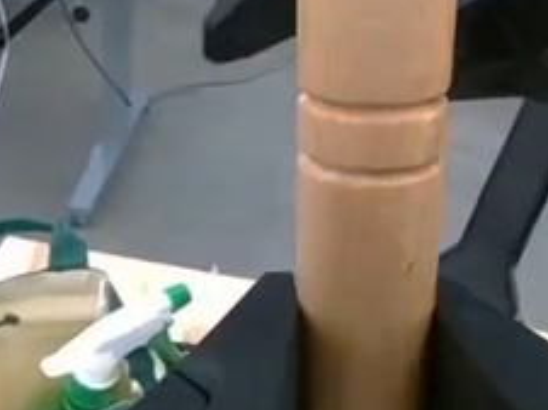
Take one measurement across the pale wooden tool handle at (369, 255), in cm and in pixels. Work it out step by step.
Real size ≈ 1.6 cm
Edges: (296, 255), (437, 256)
Size in pixels = sqrt((437 - 296)^2 + (256 - 255)^2) = 141 px
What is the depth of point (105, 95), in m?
2.776
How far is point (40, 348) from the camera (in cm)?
50.6
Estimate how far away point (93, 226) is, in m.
2.140
